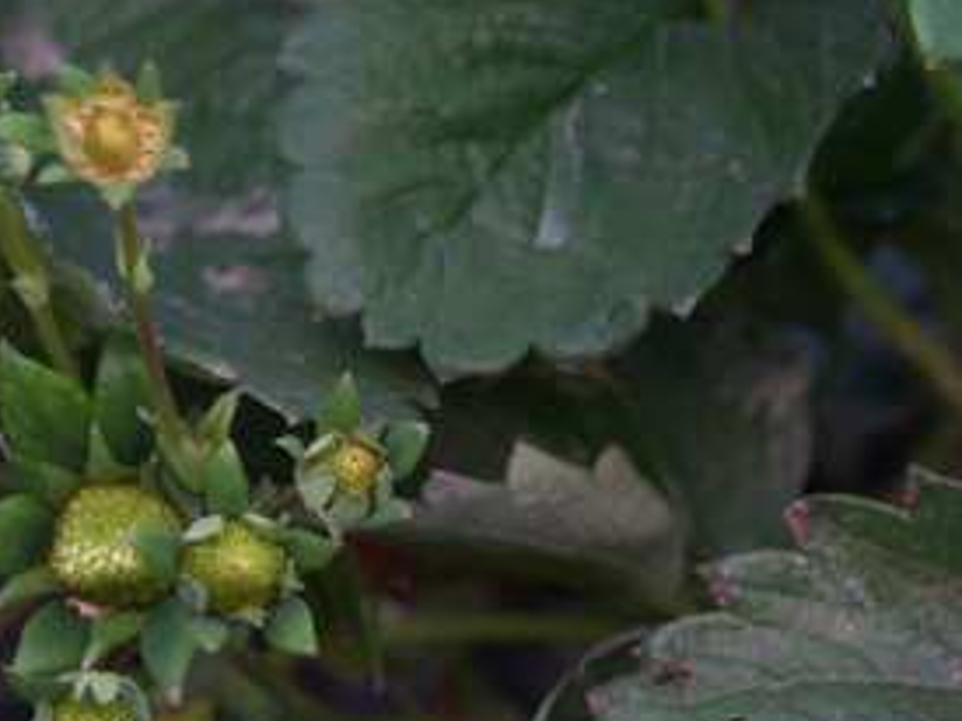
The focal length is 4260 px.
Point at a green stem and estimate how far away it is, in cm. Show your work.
Position in the image: (498, 631)
Edges: (383, 635), (638, 624)
Size in pixels = √((638 - 383)² + (635 - 624)²) = 255 px
Physical size ≈ 2.8 cm
Depth = focal length × physical size / size in pixels = 4260 × 2.8 / 255 = 46.8 cm
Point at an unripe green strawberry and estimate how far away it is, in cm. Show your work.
Position in the image: (110, 544)
Edges: (96, 603), (127, 484)
Size in pixels = √((127 - 96)² + (603 - 484)²) = 123 px
Physical size ≈ 1.1 cm
Depth = focal length × physical size / size in pixels = 4260 × 1.1 / 123 = 38.1 cm
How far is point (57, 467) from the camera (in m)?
0.385
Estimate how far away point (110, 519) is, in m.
0.380
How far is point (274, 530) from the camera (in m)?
0.374
